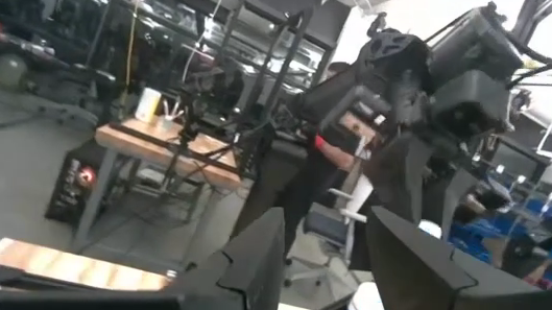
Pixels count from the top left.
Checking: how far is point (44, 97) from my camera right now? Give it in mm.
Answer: 4200 mm, roughly.
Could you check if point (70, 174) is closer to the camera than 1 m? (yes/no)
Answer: No.
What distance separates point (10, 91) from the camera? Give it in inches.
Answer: 162.1 in from the camera.
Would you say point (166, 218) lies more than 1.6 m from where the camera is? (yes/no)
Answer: Yes.
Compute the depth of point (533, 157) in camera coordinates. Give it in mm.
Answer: It's about 5094 mm away.
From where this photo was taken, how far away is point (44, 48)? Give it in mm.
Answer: 4002 mm, roughly.
